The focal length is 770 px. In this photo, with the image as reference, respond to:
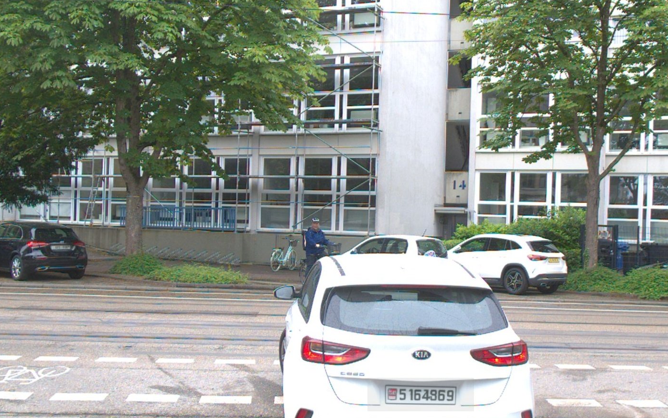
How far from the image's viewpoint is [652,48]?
2152cm

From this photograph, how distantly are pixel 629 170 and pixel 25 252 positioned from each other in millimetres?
25208

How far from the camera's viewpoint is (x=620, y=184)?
3866 centimetres

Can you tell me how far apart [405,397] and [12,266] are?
17613 millimetres

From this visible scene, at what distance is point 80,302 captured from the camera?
1497 centimetres

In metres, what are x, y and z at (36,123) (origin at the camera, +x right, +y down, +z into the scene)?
(-9.08, -2.48, 23.83)

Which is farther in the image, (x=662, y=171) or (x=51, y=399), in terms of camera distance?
(x=662, y=171)

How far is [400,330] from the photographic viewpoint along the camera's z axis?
16.4 feet

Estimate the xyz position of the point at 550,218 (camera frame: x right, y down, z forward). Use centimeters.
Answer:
(946, 38, 3353)

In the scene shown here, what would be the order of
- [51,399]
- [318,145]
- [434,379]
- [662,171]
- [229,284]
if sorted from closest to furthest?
[434,379]
[51,399]
[229,284]
[318,145]
[662,171]

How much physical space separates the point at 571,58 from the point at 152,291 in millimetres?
13255

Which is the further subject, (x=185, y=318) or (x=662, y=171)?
(x=662, y=171)

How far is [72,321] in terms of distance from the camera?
1220 centimetres

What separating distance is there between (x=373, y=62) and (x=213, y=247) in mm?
9195

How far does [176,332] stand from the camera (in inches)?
446

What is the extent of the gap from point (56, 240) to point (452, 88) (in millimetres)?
24404

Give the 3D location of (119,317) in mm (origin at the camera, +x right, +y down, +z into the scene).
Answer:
(-3561, 1714, 12876)

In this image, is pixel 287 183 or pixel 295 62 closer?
pixel 295 62

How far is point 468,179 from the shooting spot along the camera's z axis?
1385 inches

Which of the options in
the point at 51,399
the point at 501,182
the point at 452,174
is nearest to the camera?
the point at 51,399

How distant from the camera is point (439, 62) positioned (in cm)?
3514

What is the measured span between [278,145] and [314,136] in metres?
1.60

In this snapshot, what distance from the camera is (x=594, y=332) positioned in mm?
12618
